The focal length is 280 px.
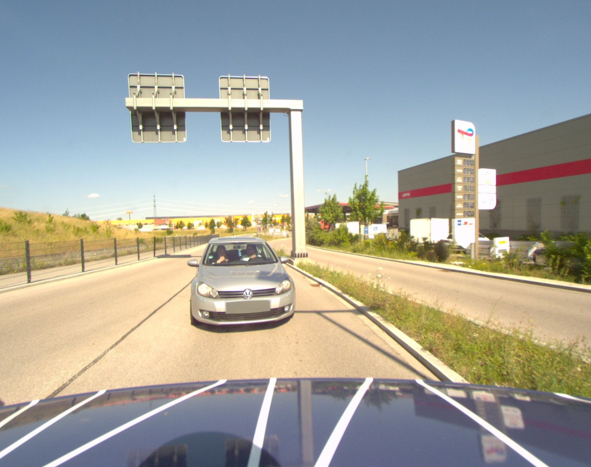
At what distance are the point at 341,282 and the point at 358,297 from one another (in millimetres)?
981

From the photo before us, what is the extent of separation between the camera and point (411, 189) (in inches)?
1569

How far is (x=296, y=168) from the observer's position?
12.9 m

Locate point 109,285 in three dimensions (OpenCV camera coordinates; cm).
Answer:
(-624, 174, 898)

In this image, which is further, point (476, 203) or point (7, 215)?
point (7, 215)

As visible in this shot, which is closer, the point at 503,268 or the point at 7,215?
the point at 503,268

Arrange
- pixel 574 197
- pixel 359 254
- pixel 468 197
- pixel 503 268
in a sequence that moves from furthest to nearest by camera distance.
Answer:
pixel 574 197 → pixel 359 254 → pixel 468 197 → pixel 503 268

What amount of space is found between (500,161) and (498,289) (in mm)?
24769

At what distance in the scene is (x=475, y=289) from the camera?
814 cm

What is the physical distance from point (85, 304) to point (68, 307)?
0.37 m

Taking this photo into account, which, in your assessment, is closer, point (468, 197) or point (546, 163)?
point (468, 197)

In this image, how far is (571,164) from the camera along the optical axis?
74.1ft

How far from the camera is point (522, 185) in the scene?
25.9 meters

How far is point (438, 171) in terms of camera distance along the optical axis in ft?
115

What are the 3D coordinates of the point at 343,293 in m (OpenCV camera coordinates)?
(1.09, 1.42, 6.86)

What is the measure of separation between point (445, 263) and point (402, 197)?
30.3 meters

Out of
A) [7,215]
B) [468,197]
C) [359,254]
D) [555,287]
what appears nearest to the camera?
[555,287]

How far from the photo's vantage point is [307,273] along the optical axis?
10.7 metres

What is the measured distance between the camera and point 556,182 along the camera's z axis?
77.1 feet

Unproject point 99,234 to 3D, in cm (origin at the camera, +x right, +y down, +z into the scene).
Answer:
(-2375, 12, 3241)

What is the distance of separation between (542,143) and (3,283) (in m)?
34.8

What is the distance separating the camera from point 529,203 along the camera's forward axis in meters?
25.4

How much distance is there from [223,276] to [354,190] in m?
18.7
